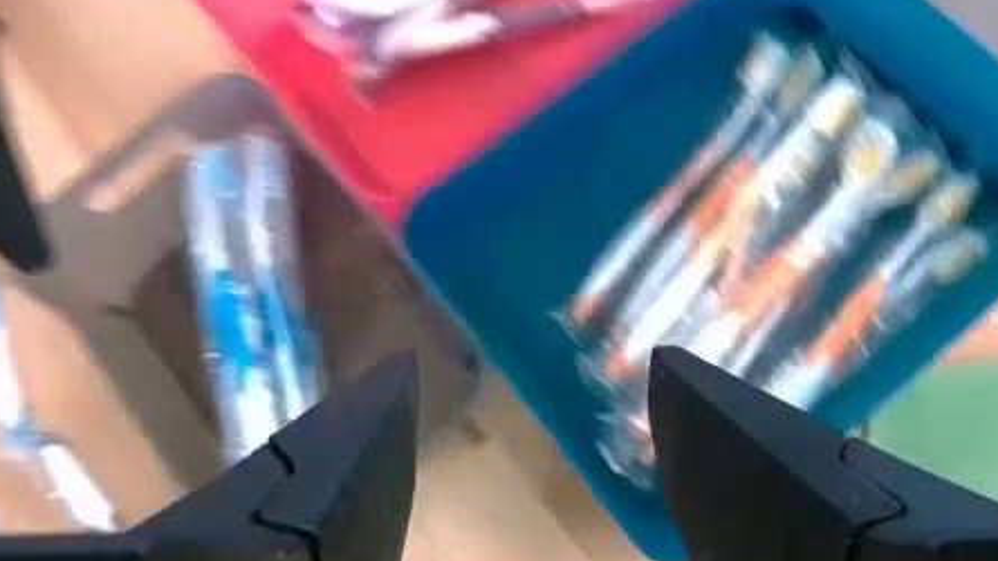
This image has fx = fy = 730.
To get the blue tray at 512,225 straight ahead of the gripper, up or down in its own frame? down
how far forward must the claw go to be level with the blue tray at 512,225 266 mm
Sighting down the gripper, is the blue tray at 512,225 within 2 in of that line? no
